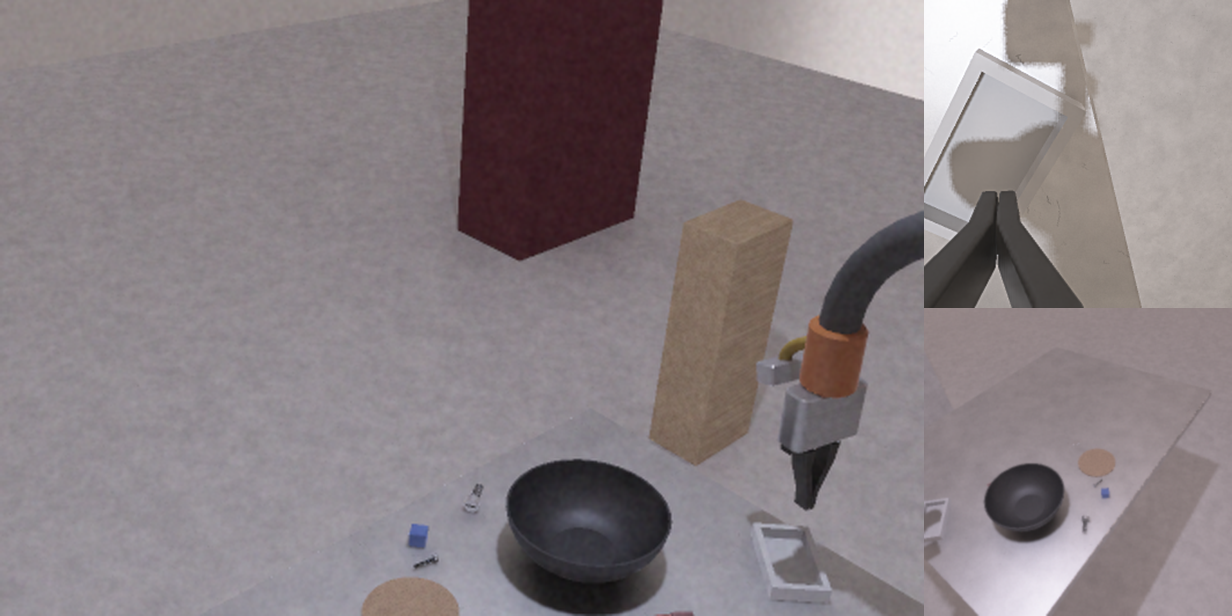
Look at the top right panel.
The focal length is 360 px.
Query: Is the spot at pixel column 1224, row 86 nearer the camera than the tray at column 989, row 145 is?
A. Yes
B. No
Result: B.
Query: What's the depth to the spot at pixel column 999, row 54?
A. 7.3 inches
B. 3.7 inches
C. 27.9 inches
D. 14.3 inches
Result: A.
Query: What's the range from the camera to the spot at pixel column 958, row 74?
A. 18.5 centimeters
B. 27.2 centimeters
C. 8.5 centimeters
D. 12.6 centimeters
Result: A.
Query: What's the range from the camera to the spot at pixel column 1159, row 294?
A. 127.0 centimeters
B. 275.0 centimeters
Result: A.
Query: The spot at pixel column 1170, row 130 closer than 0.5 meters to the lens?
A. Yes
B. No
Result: B.
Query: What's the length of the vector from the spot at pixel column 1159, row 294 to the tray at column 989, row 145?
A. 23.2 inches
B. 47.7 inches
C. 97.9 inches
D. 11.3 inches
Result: B.
